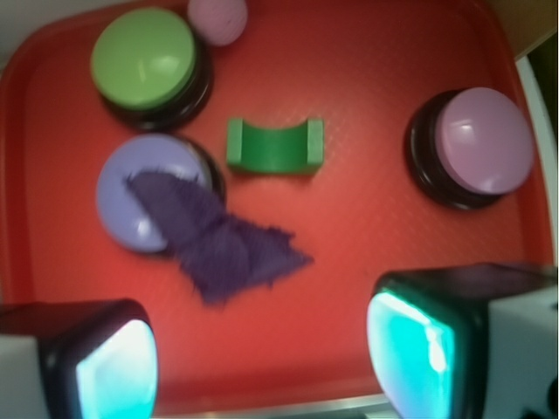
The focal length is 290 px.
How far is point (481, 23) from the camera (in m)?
0.21
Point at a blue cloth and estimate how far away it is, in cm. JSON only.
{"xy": [218, 241], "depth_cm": 15.9}
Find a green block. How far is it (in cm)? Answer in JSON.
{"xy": [274, 146], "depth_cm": 19.8}
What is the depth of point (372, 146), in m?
0.21
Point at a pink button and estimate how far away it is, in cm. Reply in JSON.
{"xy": [482, 139], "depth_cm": 17.2}
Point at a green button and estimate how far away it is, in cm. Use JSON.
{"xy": [141, 58], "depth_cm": 18.3}
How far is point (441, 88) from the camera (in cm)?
21.1
